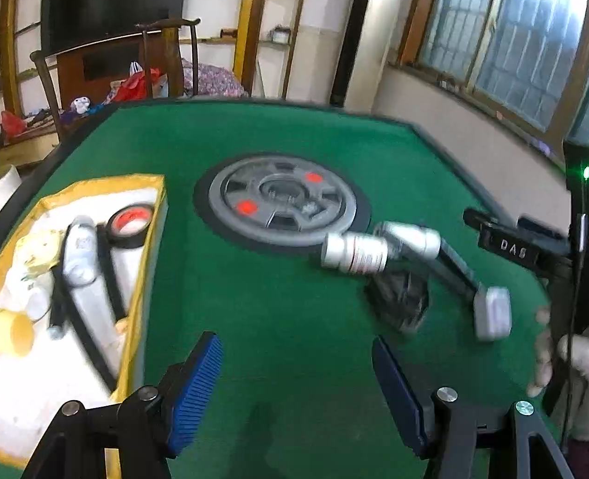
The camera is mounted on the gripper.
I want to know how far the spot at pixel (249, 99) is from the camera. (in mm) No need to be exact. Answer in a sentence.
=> The spot at pixel (249, 99) appears at a camera distance of 661 millimetres.
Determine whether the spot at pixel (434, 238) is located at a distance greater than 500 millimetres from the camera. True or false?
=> False.
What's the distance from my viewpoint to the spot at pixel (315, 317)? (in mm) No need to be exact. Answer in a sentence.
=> Measured from the camera, the spot at pixel (315, 317) is 239 millimetres away.
